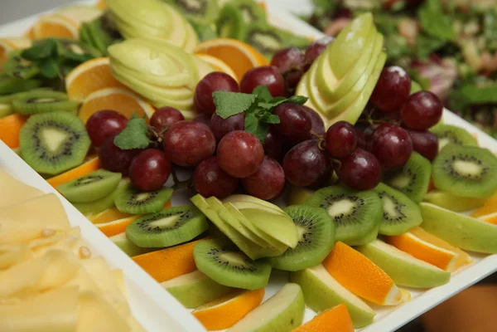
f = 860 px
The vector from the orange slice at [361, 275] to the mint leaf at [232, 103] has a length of 13 cm.
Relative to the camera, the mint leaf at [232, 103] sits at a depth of 51 cm.
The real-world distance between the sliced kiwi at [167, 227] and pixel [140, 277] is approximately 5 cm.
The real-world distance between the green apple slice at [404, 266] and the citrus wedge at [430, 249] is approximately 2 cm.
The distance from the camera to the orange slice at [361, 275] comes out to 49 cm.
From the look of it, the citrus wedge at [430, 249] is 51 cm from the camera.
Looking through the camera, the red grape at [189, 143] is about 51 cm away.
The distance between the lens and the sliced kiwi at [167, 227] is 50 cm.
